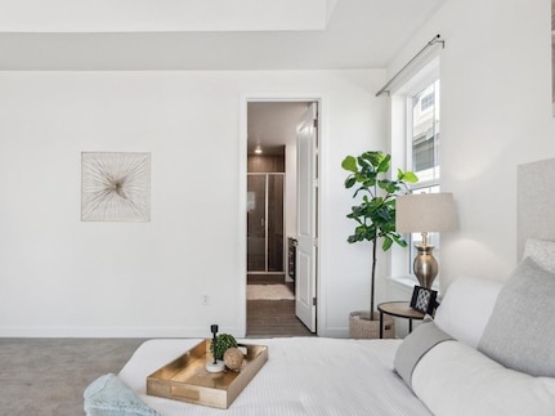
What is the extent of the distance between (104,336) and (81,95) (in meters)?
2.36

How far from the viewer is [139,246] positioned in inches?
139

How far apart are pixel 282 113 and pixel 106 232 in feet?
9.32

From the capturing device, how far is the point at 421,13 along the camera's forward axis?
2772mm

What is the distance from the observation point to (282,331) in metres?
3.77

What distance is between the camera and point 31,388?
7.50 ft

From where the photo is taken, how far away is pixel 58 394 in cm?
222

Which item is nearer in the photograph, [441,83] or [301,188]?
[441,83]

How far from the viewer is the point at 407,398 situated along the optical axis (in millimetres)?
1281

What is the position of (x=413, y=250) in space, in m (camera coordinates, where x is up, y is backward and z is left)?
(-0.39, -3.54, -1.22)

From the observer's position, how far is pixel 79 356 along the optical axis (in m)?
2.90

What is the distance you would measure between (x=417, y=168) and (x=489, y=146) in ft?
3.93

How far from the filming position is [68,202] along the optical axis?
345 cm

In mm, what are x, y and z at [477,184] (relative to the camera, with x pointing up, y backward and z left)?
(130, -2296, -1134)

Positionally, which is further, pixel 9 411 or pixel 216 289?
pixel 216 289

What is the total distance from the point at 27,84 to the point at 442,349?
13.3 feet

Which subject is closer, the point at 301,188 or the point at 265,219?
the point at 301,188

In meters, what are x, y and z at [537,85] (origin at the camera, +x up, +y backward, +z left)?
(0.55, -1.85, -1.17)

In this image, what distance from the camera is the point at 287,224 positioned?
23.4 feet

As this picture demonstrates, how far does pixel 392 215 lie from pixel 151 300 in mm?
2338

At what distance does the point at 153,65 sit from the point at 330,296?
276cm

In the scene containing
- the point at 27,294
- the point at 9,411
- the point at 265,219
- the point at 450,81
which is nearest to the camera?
the point at 9,411

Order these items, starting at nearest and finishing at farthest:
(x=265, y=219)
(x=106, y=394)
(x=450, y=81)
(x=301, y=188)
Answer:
(x=106, y=394)
(x=450, y=81)
(x=301, y=188)
(x=265, y=219)
